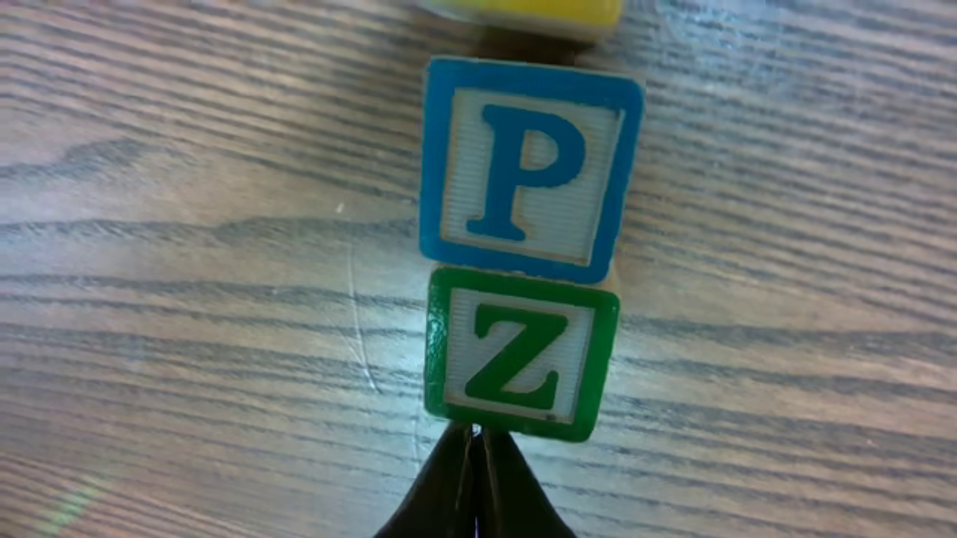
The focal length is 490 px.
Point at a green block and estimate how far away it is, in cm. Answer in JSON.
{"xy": [519, 334], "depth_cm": 8.2}
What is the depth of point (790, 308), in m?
0.10
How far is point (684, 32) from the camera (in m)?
0.09
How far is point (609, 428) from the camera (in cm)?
11.8
